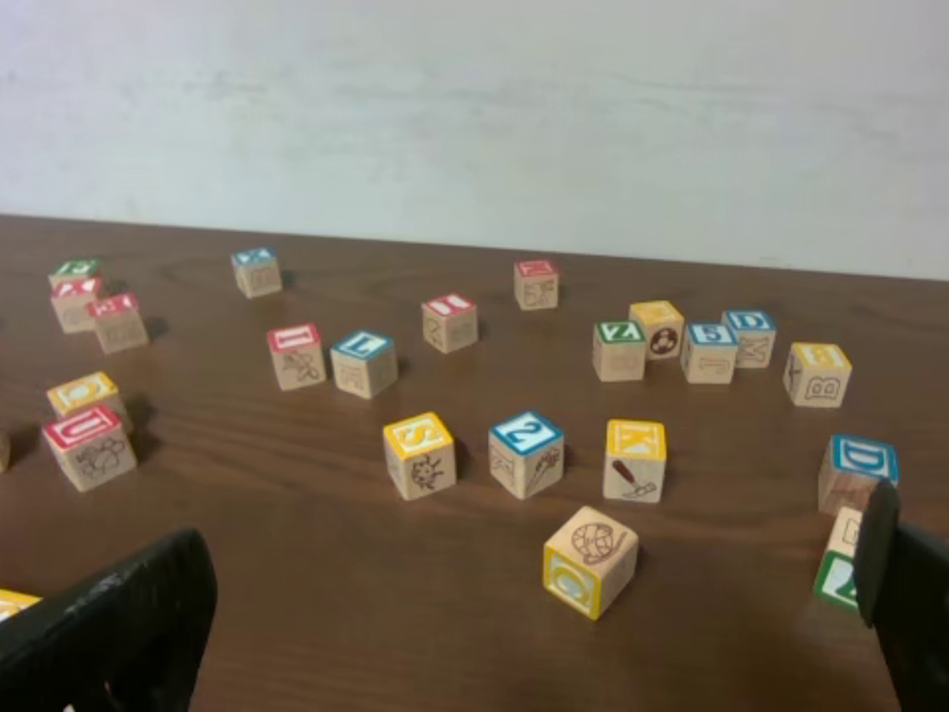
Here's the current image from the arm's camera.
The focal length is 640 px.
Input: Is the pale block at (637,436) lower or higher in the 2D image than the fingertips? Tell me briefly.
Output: The pale block at (637,436) is higher in the 2D image.
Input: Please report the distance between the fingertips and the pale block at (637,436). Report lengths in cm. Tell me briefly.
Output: Around 24.6 cm, I'd say.
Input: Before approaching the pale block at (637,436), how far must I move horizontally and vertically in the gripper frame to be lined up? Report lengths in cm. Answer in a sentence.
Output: It's 5.4 cm to the right and 10.7 cm down in the gripper's frame.
